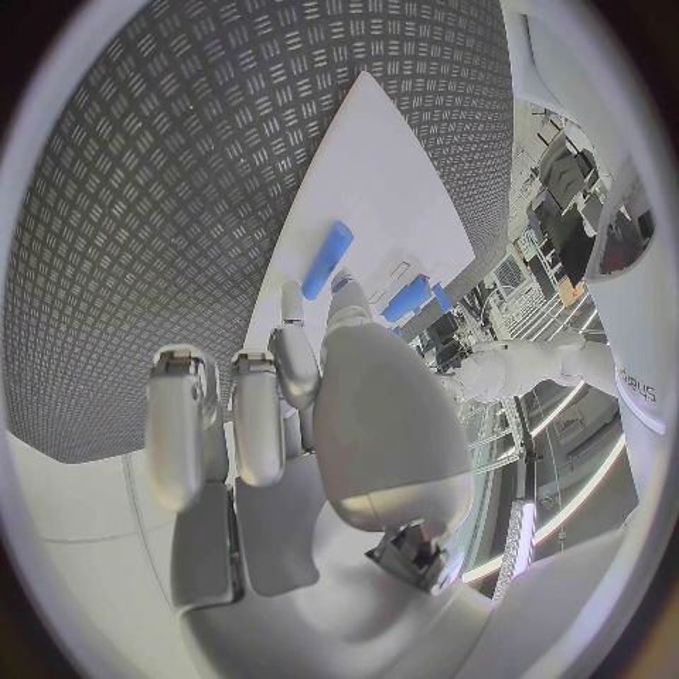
Determine whether the point at (307, 187) is positioned at a distance of less than 4 centimetres from the camera. Yes or no? No.
What's the straight distance from the point at (286, 190) over to the point at (227, 238)? In centimetres, please. Number only. 4
How far away from the viewer does the point at (286, 190) sit? In centimetres, please. Number only. 9
